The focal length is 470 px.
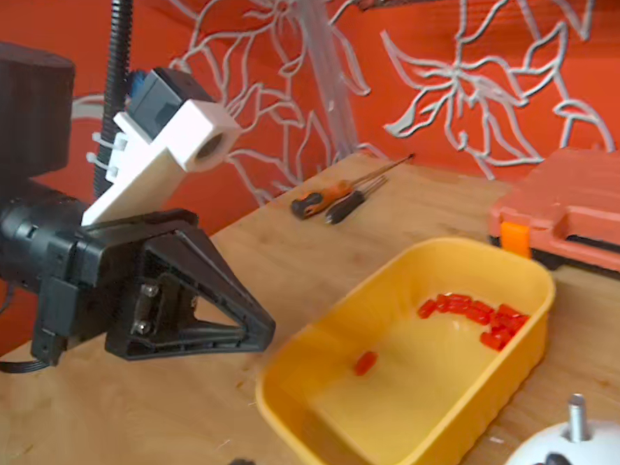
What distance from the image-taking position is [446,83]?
2.412ft

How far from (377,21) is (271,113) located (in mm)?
254

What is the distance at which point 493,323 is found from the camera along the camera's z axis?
43.8 cm

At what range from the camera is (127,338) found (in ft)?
0.961

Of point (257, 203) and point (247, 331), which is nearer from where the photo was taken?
point (247, 331)

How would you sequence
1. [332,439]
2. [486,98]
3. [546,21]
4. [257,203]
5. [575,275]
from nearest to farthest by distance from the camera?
[332,439] < [575,275] < [546,21] < [486,98] < [257,203]

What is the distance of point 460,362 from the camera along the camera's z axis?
1.372ft

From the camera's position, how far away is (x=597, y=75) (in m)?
0.530

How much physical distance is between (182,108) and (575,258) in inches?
14.81

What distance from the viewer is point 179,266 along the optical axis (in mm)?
287

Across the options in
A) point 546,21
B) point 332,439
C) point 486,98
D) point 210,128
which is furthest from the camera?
point 486,98

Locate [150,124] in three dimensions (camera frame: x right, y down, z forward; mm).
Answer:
(-86, -57, 284)

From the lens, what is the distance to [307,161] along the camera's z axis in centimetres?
97.8

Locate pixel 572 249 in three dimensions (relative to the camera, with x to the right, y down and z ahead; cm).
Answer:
(26.3, 1.6, 43.1)

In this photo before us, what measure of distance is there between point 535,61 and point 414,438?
0.486 m

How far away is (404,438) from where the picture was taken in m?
0.377

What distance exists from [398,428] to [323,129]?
2.282 ft

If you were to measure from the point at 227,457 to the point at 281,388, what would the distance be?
7.6 cm

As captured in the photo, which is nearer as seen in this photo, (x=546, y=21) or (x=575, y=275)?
(x=575, y=275)

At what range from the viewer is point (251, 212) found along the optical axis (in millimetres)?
929

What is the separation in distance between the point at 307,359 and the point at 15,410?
36.5cm

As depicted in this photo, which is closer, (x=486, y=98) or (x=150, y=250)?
(x=150, y=250)

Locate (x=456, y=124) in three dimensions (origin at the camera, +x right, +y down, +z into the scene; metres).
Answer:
(0.247, -0.171, 0.751)
